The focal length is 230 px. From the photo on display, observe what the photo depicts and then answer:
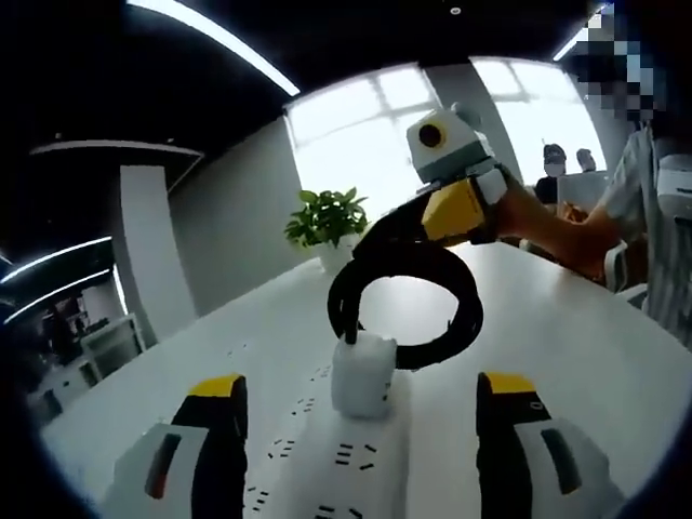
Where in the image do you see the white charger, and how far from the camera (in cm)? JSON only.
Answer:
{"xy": [360, 374], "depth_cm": 12.6}

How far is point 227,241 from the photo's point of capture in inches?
101.09

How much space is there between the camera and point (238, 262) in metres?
2.60

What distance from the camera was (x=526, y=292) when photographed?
26.8 centimetres

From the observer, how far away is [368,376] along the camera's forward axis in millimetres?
126

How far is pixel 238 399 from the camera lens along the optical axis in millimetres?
80

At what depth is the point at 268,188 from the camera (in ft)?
7.75

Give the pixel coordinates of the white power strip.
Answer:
(346, 476)

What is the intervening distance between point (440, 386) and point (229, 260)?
2985 millimetres

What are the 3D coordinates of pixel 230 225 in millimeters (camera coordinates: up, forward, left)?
(597, 2515, 1572)

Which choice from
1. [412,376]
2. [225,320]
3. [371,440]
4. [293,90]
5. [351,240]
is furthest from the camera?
[293,90]

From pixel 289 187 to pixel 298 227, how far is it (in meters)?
1.64

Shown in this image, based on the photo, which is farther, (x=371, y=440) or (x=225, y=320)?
(x=225, y=320)

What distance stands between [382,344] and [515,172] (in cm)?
270.7

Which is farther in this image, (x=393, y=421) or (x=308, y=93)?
(x=308, y=93)

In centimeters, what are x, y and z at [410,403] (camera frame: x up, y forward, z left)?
(-10.9, 16.7, -4.5)

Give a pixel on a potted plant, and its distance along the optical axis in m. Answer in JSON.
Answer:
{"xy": [327, 222], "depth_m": 0.894}

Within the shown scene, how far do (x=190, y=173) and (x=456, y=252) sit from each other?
353.2 cm

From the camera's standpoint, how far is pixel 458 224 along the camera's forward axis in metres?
0.12

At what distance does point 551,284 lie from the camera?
0.827ft
